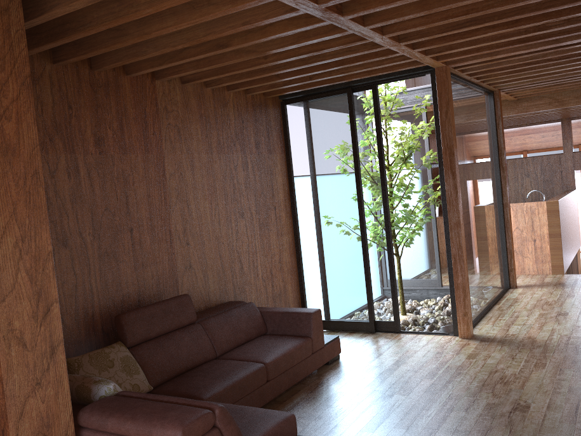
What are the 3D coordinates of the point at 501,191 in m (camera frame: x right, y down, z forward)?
(2.45, -0.31, 6.45)

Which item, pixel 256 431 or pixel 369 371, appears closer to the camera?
pixel 256 431

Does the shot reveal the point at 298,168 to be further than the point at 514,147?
No

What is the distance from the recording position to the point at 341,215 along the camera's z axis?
5298mm

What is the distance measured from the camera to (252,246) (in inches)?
196

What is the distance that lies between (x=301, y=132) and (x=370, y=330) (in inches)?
78.2

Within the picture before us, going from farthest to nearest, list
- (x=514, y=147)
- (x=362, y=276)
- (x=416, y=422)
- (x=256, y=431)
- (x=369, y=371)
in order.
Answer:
(x=514, y=147), (x=362, y=276), (x=369, y=371), (x=416, y=422), (x=256, y=431)

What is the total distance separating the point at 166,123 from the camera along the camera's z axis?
13.7 feet

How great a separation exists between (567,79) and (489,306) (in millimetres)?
2615

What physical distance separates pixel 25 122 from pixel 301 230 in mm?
3494

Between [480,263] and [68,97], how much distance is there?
157 inches

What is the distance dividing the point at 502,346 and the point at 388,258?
123 cm

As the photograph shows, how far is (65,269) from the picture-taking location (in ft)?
11.1

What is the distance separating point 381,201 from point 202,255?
1730 millimetres

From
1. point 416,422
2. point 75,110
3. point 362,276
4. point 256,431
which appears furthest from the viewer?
point 362,276

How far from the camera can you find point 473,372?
393cm

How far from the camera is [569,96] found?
7134 mm

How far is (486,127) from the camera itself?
6088 millimetres

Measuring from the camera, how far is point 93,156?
3.59m

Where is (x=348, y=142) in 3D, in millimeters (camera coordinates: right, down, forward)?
(535, -701, 5188)

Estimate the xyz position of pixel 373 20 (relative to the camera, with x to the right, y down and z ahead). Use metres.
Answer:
(0.47, -1.12, 3.19)

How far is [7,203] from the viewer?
7.26ft
